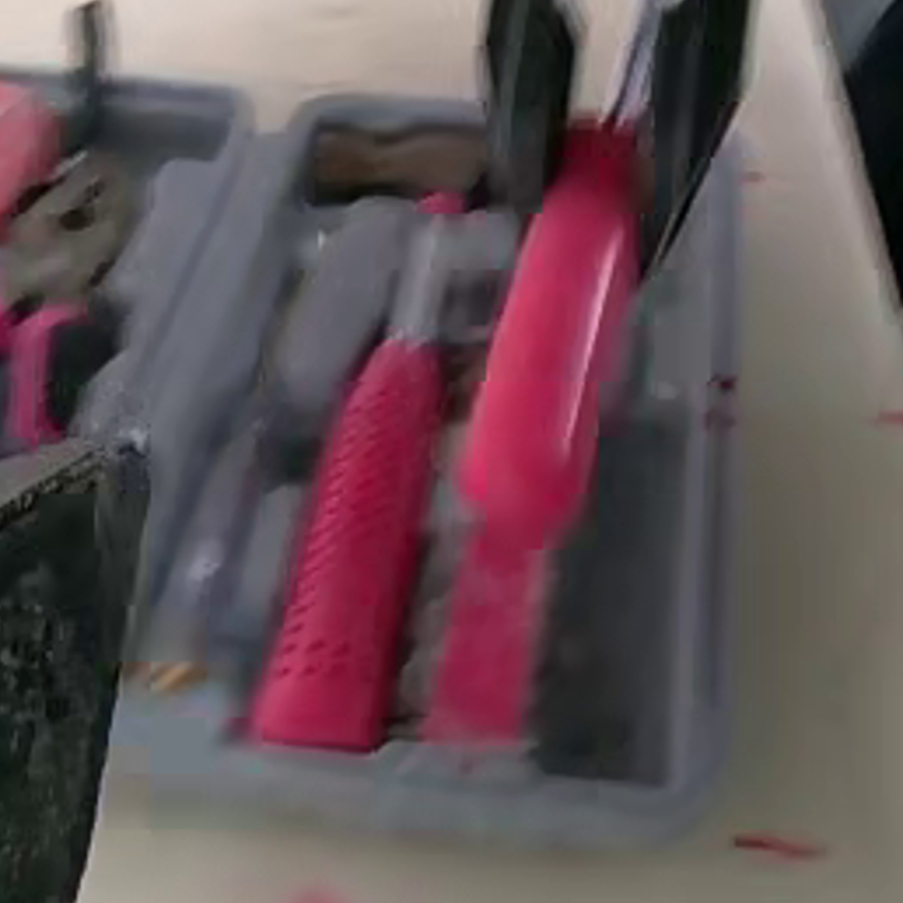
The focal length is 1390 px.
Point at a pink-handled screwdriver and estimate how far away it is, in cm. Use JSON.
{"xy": [327, 691], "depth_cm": 23.4}
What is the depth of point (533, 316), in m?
0.232
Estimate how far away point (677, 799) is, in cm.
22.5
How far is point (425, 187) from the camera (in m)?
0.338
